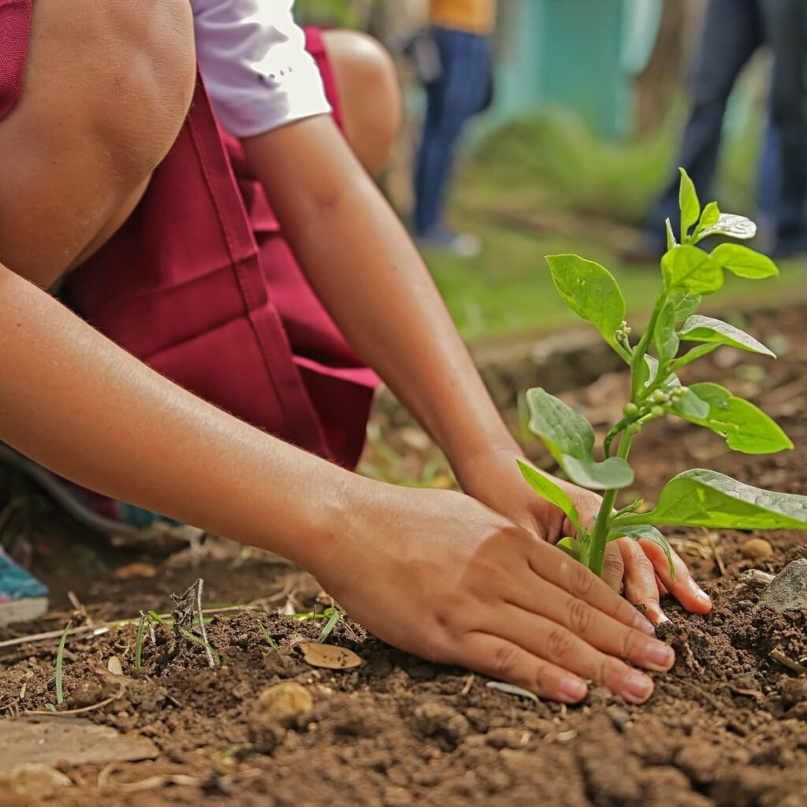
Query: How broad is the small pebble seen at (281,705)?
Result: 2.8 cm.
